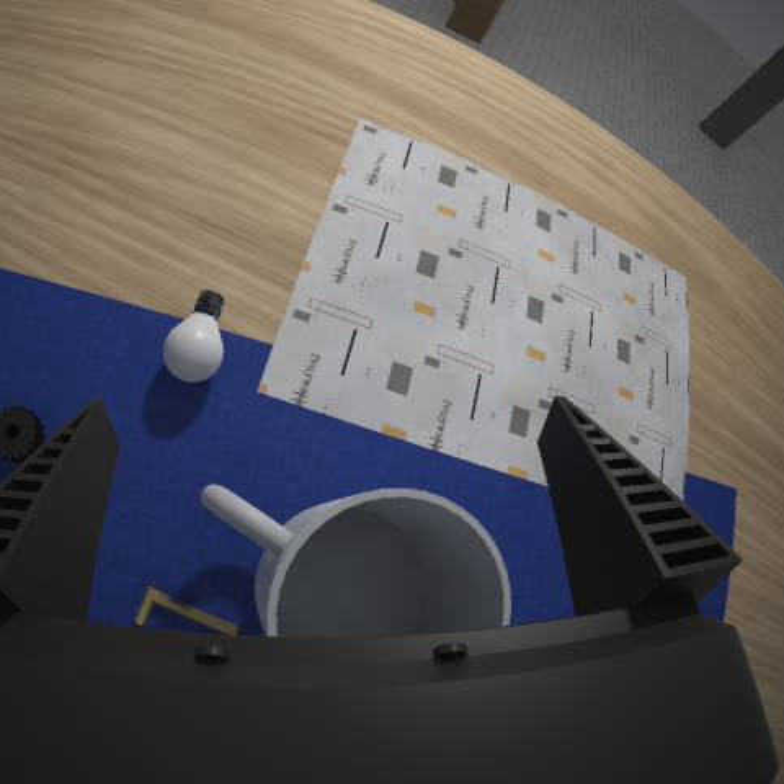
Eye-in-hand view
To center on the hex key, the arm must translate left.
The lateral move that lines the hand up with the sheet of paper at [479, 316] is 9 cm right.
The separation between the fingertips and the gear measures 19 cm.
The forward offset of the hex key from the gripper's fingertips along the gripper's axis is 1 cm.
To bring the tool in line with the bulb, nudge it left.
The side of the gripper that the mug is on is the right.
